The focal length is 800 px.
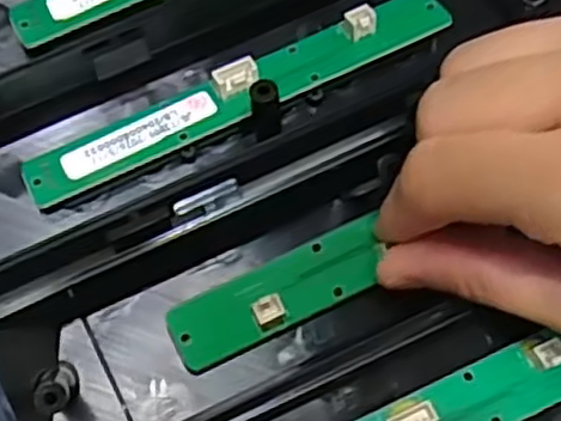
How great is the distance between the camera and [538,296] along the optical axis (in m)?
0.197

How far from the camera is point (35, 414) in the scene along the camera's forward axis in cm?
21.5

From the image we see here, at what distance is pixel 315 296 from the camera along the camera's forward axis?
228 mm

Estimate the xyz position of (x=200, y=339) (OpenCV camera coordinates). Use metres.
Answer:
(-0.023, 0.036, 0.221)

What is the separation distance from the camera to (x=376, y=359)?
234 millimetres

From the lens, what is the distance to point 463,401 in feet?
0.731

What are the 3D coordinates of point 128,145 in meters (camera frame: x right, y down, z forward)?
(-0.046, -0.019, 0.238)

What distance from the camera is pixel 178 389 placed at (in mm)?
223

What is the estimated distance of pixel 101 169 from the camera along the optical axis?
0.769ft

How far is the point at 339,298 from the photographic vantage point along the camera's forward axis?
0.754 feet

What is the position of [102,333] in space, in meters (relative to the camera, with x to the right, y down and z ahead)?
(-0.051, 0.035, 0.225)

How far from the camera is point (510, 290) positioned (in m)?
0.202
